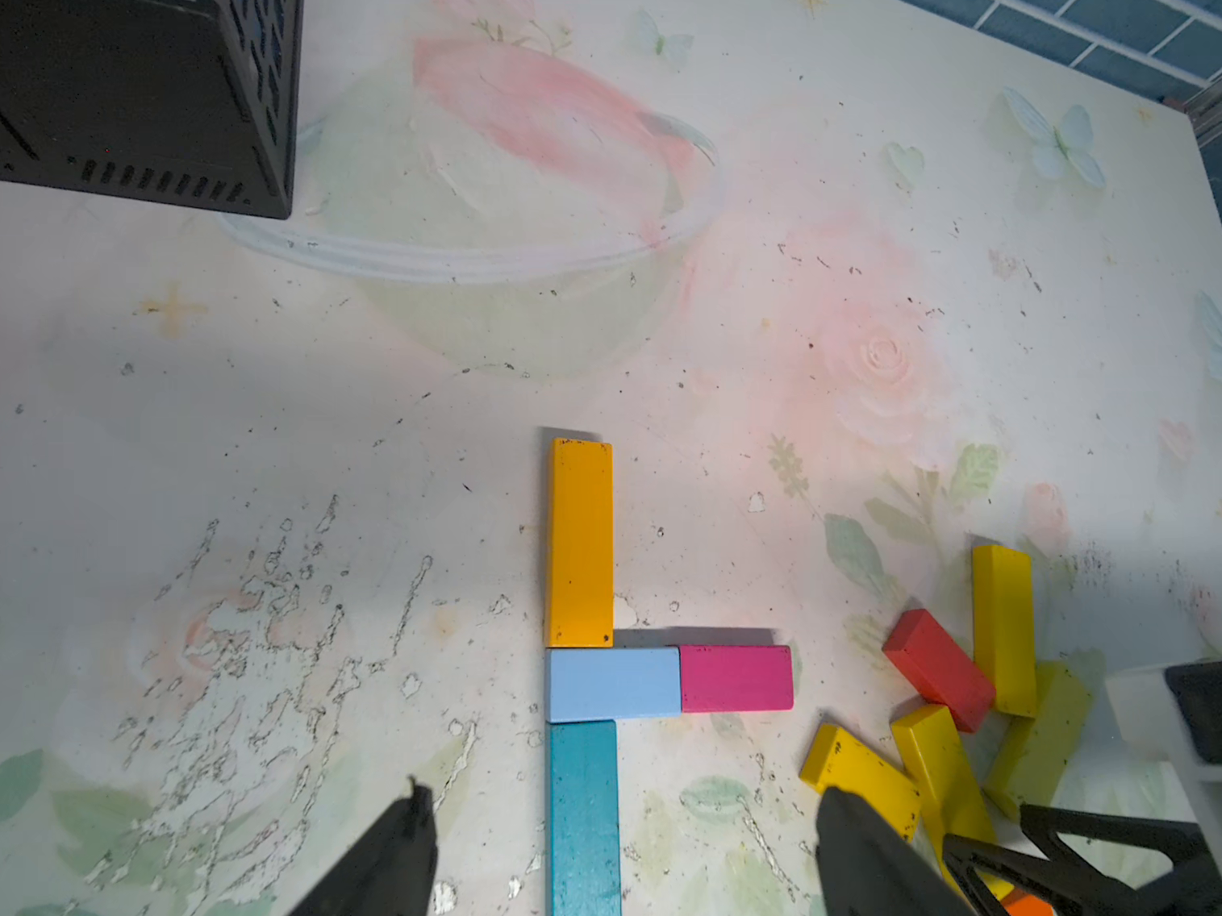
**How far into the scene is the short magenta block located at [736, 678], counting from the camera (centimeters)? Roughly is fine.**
approximately 25 centimeters

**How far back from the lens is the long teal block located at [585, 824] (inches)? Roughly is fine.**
approximately 9 inches

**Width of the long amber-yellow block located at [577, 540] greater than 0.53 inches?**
yes

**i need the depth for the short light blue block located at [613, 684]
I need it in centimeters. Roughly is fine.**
approximately 24 centimeters

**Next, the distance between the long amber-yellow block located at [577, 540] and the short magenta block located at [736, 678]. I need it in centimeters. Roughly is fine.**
approximately 10 centimeters

